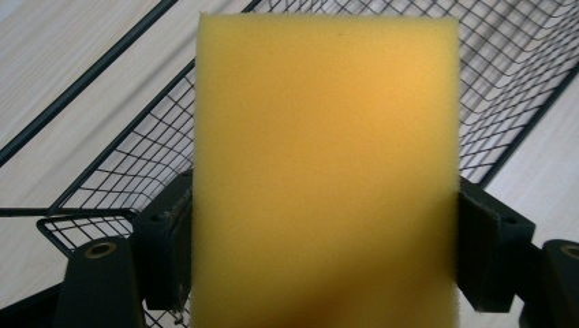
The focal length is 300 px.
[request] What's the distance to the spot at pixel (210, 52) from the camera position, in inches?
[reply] 2.8 in
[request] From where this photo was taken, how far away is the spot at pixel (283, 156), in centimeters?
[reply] 7.2 cm
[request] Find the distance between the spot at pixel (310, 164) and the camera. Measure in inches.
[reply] 2.8 in
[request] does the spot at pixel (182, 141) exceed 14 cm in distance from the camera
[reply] yes
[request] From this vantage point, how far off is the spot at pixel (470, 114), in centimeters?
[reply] 22.3 cm
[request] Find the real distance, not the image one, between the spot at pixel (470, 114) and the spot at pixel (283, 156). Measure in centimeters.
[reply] 20.8 cm
